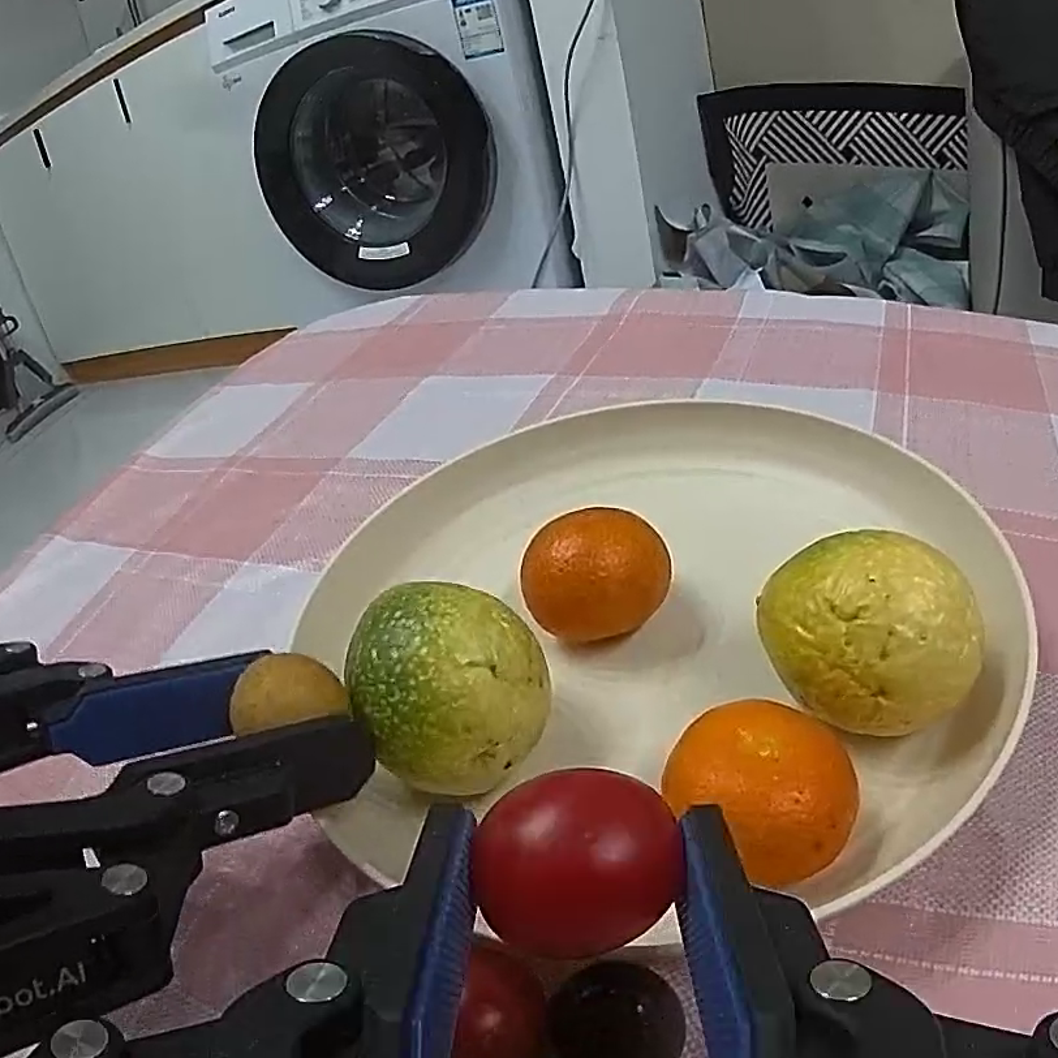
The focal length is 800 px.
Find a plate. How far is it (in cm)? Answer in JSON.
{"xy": [742, 485], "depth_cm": 25.5}
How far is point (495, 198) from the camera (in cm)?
111.9
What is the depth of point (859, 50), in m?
1.162
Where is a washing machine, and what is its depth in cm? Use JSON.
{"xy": [387, 108], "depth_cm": 126.4}
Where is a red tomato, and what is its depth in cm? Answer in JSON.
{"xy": [575, 861], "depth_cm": 10.4}
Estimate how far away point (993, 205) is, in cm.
79.9
